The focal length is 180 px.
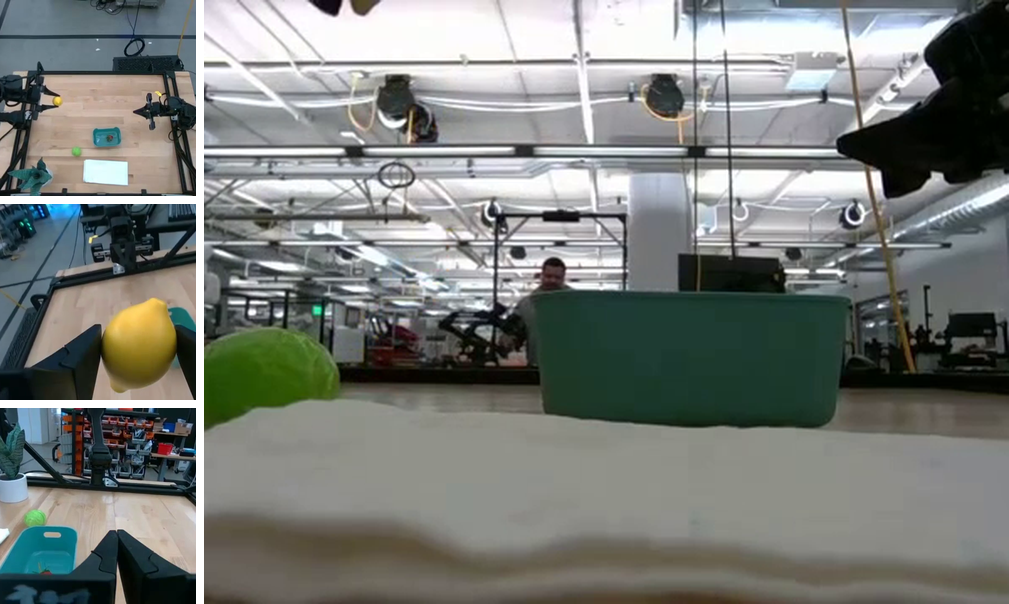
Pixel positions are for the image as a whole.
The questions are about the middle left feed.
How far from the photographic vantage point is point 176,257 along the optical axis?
0.76 metres

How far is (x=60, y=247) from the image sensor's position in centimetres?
391.0

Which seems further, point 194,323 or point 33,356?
point 33,356

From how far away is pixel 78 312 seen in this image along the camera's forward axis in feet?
2.21

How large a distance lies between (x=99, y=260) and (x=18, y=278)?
2978 millimetres

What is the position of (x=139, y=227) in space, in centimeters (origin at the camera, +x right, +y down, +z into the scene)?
(24.6, -44.4, 102.8)

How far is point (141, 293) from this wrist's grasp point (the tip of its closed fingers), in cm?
57.2

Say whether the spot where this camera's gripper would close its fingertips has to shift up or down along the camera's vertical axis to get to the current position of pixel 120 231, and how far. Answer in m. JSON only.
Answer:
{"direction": "up", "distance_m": 0.220}

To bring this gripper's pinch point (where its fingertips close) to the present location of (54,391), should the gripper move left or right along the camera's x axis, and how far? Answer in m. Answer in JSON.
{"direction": "left", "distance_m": 0.038}

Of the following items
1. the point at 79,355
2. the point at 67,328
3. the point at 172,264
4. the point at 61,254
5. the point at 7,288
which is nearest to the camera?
the point at 79,355

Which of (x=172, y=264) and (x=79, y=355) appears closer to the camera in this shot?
(x=79, y=355)

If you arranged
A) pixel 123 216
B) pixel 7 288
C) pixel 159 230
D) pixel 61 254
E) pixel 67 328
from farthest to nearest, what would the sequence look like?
1. pixel 61 254
2. pixel 7 288
3. pixel 159 230
4. pixel 67 328
5. pixel 123 216

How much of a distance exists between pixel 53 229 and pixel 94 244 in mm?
5022

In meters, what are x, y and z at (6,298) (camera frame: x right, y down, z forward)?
(-1.296, -0.042, 2.749)

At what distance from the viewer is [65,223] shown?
5.21 meters

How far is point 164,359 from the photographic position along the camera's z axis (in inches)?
3.24

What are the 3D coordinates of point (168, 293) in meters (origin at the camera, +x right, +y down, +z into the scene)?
(0.257, -0.033, 0.620)

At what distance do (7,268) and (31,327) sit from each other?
3472 millimetres

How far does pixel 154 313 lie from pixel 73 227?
16.672 ft

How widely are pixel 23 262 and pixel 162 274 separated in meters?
3.58

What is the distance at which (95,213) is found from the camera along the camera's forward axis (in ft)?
3.80

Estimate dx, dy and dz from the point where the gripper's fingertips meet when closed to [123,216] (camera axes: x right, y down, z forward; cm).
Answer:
(4.4, -25.6, 37.6)

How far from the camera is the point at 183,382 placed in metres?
0.37

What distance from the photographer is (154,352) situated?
80 mm

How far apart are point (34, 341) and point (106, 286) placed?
344mm

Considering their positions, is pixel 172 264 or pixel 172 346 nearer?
pixel 172 346

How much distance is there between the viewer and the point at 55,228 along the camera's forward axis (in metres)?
5.12
